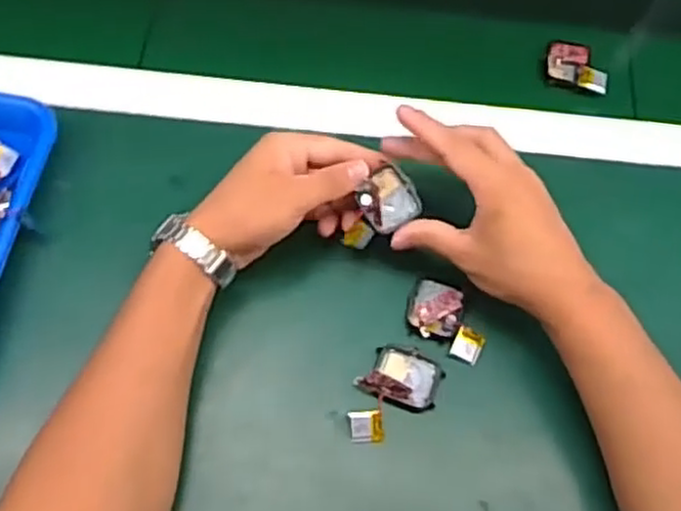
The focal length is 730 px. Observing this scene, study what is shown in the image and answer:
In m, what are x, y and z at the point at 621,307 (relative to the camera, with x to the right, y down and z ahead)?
(0.173, 0.032, 0.445)

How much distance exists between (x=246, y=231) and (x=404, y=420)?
0.528 ft

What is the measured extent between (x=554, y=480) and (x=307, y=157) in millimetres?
263

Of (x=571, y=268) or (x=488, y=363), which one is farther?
(x=488, y=363)

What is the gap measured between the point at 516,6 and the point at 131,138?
0.939 m

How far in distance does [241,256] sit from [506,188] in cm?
17.4

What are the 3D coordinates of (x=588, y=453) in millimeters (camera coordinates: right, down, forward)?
(158, 127, 463)

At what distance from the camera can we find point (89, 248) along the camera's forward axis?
0.542 metres

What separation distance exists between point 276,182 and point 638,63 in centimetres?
71.7

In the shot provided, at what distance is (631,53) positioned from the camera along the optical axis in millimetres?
985

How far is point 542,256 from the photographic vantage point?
1.458 ft

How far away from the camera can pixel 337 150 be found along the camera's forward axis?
0.492 meters

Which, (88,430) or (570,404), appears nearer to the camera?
(88,430)

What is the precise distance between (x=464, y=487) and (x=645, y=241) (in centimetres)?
26.3

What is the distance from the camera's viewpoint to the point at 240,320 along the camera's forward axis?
19.69 inches

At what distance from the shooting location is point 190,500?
456mm

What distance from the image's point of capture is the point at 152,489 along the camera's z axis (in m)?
0.435

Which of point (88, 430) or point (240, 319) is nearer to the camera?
point (88, 430)

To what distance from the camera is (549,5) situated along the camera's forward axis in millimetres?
1257

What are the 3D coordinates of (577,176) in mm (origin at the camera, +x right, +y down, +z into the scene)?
(189, -63, 577)

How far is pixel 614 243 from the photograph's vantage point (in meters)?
0.593
